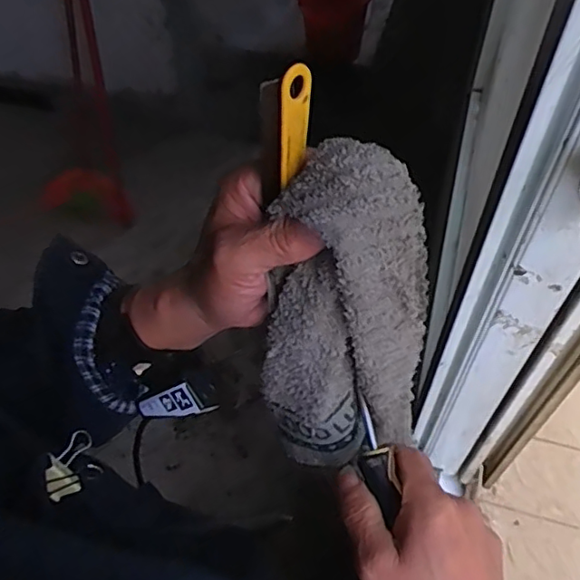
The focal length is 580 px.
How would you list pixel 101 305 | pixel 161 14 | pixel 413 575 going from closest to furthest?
pixel 413 575 < pixel 101 305 < pixel 161 14

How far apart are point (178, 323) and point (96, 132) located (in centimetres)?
208.2

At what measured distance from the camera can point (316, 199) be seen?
0.278 m

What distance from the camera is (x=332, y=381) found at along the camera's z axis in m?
0.354

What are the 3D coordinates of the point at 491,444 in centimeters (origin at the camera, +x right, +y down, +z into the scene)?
(20.4, 15.6, 58.7)

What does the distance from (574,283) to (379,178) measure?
18.3cm

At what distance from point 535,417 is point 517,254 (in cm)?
21.6

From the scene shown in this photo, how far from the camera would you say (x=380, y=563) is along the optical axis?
0.333 meters

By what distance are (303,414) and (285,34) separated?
2.130 m

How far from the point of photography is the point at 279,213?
0.968ft

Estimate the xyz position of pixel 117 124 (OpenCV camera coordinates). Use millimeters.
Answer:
(-665, -637, 2236)

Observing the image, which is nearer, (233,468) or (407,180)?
(407,180)

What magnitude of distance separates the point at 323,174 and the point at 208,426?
136.4cm

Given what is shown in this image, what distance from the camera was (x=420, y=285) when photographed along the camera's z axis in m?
0.328

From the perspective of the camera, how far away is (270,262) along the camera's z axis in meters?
0.304

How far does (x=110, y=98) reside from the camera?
7.150ft

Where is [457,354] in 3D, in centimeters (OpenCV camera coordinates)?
(14.2, 5.5, 49.2)

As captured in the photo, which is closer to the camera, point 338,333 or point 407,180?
point 407,180

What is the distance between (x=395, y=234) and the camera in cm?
28.5

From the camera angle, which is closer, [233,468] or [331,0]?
[233,468]

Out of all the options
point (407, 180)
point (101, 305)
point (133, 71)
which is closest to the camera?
point (407, 180)

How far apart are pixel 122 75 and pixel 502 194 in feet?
6.752

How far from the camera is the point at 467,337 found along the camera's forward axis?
0.466m
